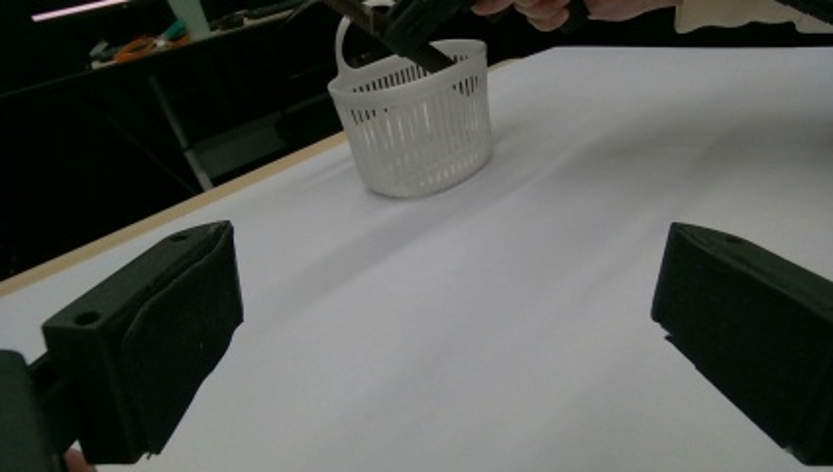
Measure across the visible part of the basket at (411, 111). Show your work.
True size: about 12.9 cm
Edges: (334, 103), (489, 126)
Size in pixels = sqrt((489 - 334)^2 + (126 - 103)^2) = 157 px
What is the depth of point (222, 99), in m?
1.563
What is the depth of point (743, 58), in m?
0.483
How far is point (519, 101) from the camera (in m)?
0.505
